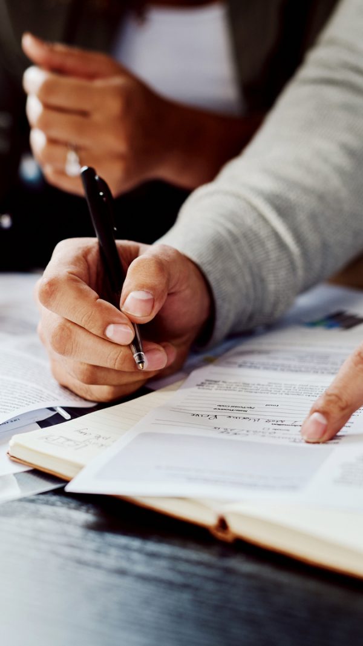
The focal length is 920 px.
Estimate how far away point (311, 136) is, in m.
0.752
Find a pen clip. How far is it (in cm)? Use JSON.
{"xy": [107, 200], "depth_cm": 58.1}
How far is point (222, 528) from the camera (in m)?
0.431
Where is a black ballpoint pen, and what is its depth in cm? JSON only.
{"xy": [107, 245], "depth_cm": 56.5}
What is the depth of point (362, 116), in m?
0.761
